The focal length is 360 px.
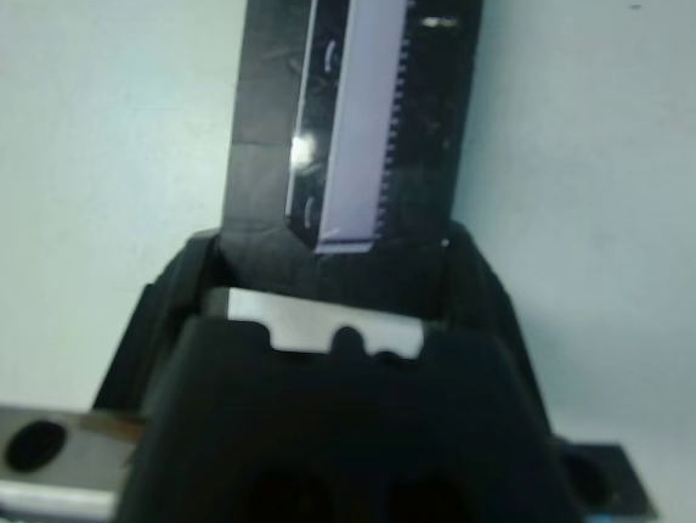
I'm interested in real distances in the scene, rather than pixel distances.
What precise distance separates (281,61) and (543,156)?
0.281 ft

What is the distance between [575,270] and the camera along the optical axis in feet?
0.396

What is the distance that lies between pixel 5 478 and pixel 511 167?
0.449 ft

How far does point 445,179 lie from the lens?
0.089 m

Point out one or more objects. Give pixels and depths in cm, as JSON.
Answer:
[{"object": "lid", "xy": [371, 101], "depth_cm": 8.8}]

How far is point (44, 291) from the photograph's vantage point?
12.5 centimetres

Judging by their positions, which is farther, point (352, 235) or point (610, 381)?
point (610, 381)

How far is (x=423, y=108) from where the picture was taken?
0.088 m

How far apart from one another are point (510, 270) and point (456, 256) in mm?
41

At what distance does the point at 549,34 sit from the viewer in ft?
0.373

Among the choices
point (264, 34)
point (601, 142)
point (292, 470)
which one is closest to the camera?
point (292, 470)

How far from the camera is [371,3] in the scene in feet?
0.280

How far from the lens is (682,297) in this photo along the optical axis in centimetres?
12.0

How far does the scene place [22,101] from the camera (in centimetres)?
12.1

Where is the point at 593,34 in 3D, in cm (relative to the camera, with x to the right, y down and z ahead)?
(7.5, -7.0, 11.3)

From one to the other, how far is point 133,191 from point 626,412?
184 millimetres

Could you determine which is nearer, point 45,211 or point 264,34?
point 264,34

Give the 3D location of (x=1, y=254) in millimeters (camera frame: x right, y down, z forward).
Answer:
(-131, -3, 125)
